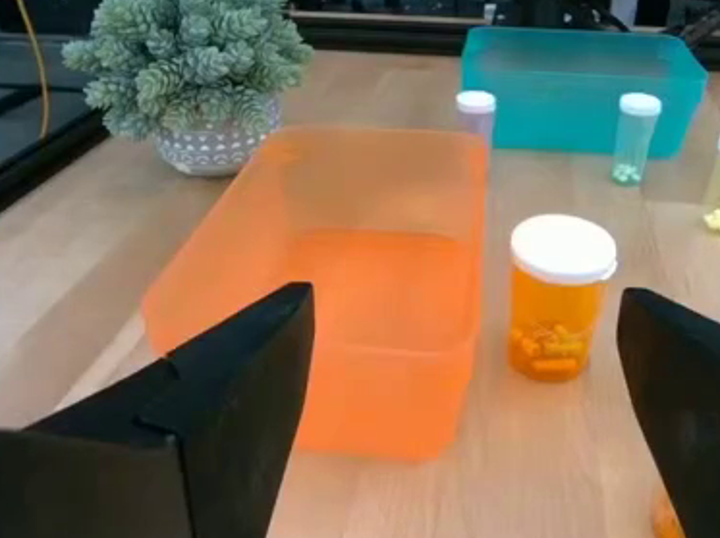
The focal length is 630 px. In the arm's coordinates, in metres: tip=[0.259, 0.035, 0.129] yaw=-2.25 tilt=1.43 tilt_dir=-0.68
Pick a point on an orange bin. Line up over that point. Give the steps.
Orange bin: pixel (350, 299)
Going straight down, the gripper lands: below the picture
Error right in the picture ≈ -0.043 m
Error up in the picture ≈ 0.188 m
Picture right, in the arm's axes = (cos(yaw), sin(yaw)) = (cos(-2.25), sin(-2.25)) = (-0.628, -0.778)
Picture up, in the arm's axes = (-sin(yaw), cos(yaw)) = (0.778, -0.628)
Move = error right × picture right + error up × picture up = -0.043 × (-0.628, -0.778) + 0.188 × (0.778, -0.628) = (0.173, -0.085) m
New position = tip + move = (0.259, 0.035) + (0.173, -0.085) = (0.432, -0.050) m
Length of the move = √(0.173² + (-0.085)²) = 0.193 m
Lined up before moving (within 0.02 m)? 0.193 ≥ 0.02, so no
